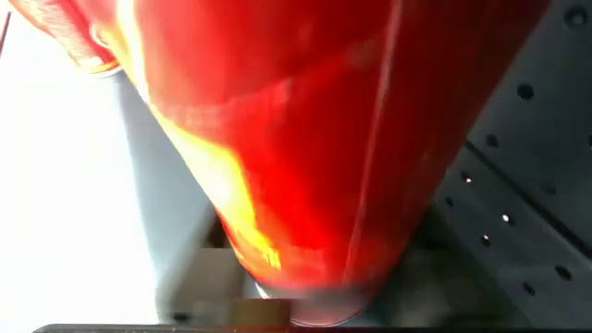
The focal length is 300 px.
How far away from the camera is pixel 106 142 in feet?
0.892

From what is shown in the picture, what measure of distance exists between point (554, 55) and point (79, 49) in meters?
0.330

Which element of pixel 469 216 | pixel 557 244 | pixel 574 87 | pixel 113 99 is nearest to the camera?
pixel 574 87

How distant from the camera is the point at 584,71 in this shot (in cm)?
8.4

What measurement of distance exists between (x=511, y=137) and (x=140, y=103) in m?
0.305

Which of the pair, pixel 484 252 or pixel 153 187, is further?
pixel 153 187

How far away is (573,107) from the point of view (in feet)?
0.295

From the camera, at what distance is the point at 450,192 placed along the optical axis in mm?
156

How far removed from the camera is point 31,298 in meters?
0.193

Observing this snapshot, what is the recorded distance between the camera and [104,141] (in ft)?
0.897

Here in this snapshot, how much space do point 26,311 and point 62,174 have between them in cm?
11.1

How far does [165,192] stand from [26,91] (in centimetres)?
24.8

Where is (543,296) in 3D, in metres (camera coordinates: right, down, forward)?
(0.109, 0.057, 0.129)

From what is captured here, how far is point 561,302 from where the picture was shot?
0.123 meters

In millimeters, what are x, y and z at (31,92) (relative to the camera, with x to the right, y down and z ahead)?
(-290, -79, 333)

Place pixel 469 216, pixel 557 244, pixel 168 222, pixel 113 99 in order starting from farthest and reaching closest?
pixel 113 99 → pixel 168 222 → pixel 469 216 → pixel 557 244

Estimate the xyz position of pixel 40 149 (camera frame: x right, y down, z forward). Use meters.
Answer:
(-0.234, -0.014, 0.277)

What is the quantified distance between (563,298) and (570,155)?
2.57 inches

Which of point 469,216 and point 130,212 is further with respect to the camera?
point 130,212

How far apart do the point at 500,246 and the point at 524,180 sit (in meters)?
0.042

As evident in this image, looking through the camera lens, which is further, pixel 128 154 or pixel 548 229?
pixel 128 154

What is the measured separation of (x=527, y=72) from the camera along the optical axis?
97mm

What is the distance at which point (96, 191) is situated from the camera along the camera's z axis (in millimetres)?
240
